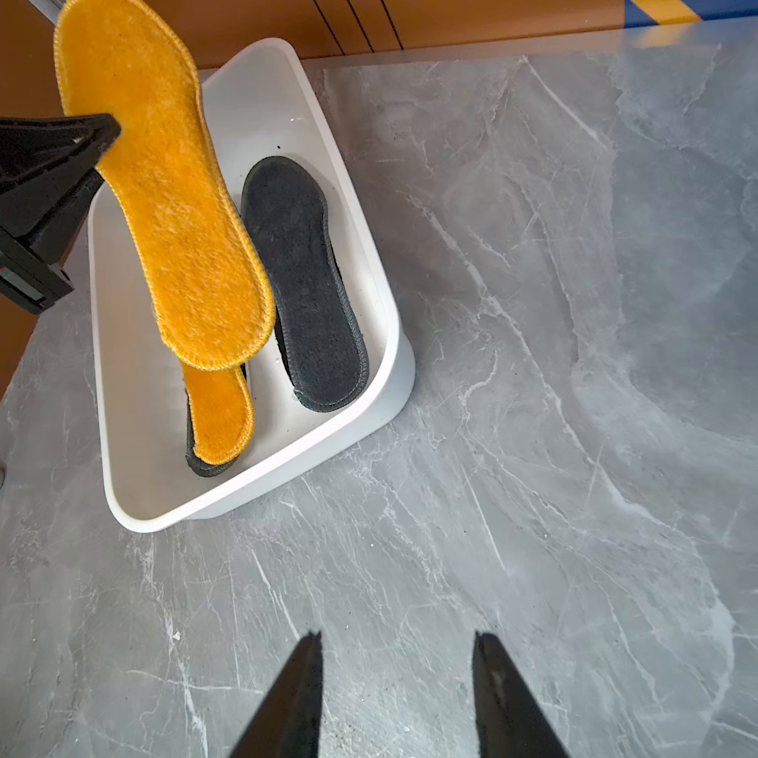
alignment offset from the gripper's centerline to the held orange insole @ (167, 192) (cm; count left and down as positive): +12.9, -7.0
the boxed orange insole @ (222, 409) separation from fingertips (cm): 30.2
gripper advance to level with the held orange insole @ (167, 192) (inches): 8.3
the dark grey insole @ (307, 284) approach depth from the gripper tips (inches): 12.2
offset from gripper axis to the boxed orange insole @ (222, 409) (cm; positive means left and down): +14.0, +8.0
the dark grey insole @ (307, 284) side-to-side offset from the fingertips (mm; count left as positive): +76
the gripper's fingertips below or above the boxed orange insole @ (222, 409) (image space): below
